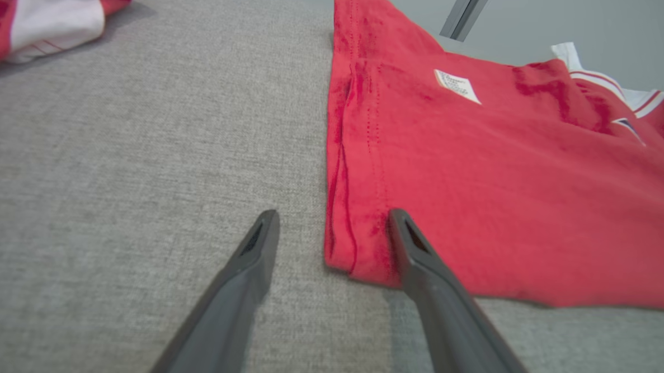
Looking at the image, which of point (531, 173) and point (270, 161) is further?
point (531, 173)

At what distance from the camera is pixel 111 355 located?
70 millimetres

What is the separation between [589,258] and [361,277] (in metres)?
0.109

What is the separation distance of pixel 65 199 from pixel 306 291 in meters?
0.086

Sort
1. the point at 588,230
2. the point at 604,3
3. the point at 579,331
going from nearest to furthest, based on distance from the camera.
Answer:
the point at 579,331, the point at 588,230, the point at 604,3

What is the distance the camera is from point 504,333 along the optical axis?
96 mm

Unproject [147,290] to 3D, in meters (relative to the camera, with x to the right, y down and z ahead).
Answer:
(-0.055, 0.031, 0.080)

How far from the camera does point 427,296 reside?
0.071 meters

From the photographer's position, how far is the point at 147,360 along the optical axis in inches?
2.80

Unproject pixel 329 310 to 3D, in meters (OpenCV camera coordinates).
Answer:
(-0.001, 0.041, 0.088)

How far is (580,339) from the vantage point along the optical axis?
0.331 ft

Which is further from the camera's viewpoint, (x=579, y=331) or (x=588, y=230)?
(x=588, y=230)

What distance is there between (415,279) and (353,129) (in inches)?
3.14

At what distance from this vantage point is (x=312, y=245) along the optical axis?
0.100 meters

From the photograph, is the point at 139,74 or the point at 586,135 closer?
the point at 139,74

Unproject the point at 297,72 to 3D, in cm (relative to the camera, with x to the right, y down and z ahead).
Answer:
(-2.0, -6.8, 16.6)

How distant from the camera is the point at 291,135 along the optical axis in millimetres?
132

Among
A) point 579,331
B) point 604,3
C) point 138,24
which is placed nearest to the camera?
point 579,331

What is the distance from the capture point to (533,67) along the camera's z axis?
23.2 cm

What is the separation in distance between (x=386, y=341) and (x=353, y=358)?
0.040 ft

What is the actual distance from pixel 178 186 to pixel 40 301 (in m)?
0.050

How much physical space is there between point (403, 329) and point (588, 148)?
176mm

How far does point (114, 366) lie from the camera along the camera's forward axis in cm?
6.9
